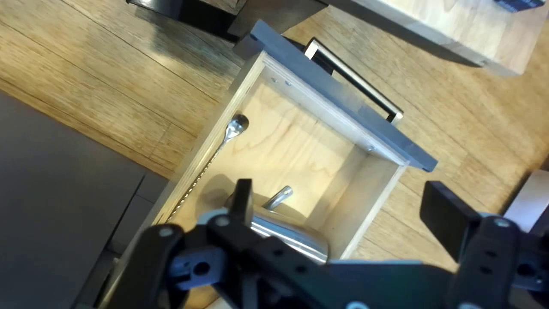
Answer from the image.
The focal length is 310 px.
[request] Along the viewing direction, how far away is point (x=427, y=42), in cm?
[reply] 43.0cm
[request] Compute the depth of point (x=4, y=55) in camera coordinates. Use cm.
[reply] 86.9cm
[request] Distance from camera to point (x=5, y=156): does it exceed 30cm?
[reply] Yes
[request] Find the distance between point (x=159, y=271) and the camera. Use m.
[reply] 0.089m
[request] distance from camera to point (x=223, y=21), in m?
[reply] 0.873m
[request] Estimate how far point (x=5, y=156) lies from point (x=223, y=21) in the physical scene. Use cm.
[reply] 59.2cm
